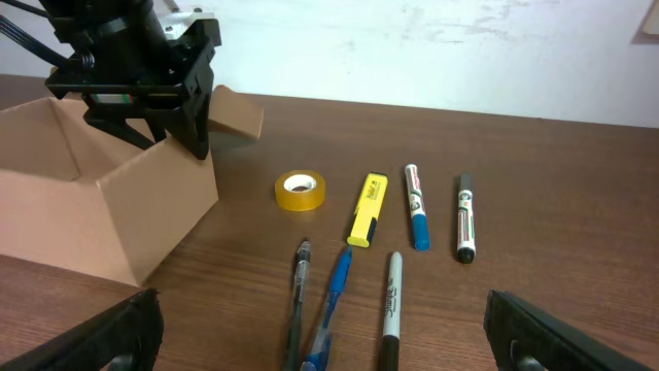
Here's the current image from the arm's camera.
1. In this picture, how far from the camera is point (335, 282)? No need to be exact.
28 centimeters
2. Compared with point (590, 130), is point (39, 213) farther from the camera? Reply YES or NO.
NO
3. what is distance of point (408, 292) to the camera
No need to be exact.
28 centimeters
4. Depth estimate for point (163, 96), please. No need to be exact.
23 centimeters
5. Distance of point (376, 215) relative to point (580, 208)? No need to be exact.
24 centimeters
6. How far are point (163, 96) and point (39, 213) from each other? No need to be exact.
13 centimeters
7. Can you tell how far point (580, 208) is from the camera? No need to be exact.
38 centimeters
